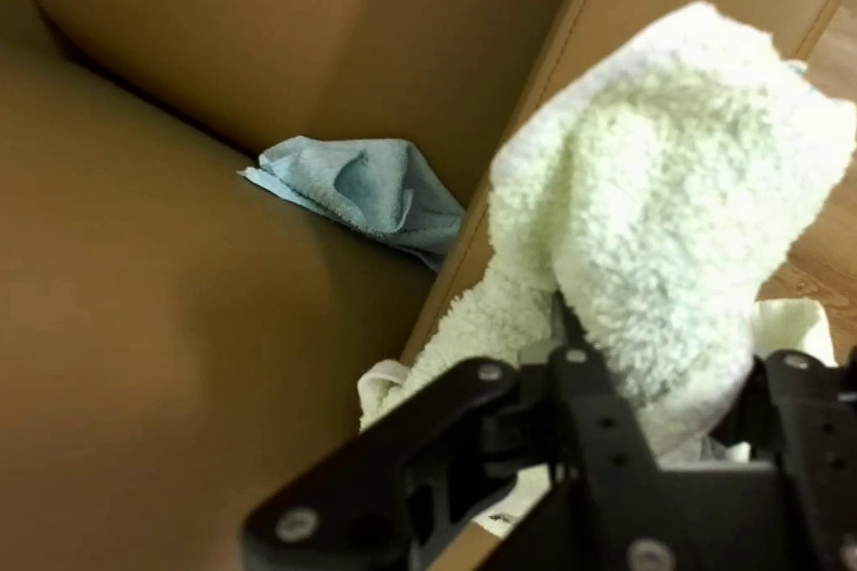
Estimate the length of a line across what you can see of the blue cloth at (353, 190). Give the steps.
True size ≈ 8.3 cm
Opposite edges: (339, 222), (378, 140)
Size in the image = sqrt((378 - 339)^2 + (222 - 140)^2) = 91 px
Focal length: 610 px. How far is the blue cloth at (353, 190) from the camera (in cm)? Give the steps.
Depth = focal length * true size / size in the image = 610 * 8.3 / 91 = 55.6 cm
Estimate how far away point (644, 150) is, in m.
0.131
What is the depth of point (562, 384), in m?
0.114
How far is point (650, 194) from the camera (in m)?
0.131
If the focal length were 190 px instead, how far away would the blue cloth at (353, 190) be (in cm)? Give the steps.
Depth = focal length * true size / size in the image = 190 * 8.3 / 91 = 17.3 cm
